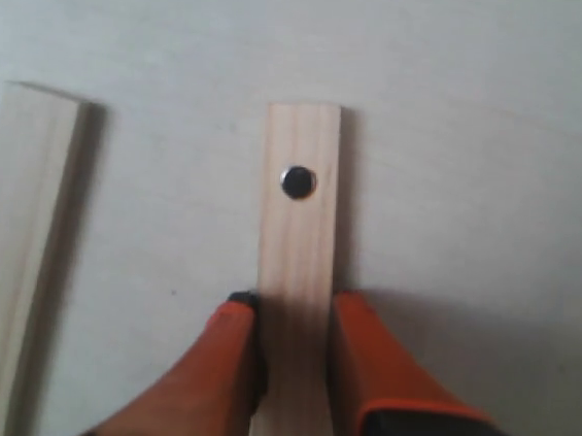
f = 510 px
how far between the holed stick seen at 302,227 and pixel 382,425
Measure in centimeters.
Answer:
That's roughly 5.0 centimeters.
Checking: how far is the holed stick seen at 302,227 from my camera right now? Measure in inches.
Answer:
The camera is 4.2 inches from the holed stick seen at 302,227.
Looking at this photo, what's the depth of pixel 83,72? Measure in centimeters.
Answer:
10.4 centimeters or so.
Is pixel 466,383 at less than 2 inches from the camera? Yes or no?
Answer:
no
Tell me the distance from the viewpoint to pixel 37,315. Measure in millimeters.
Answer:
The depth is 118 millimeters.
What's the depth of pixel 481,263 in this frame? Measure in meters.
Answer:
That's 0.109 meters.
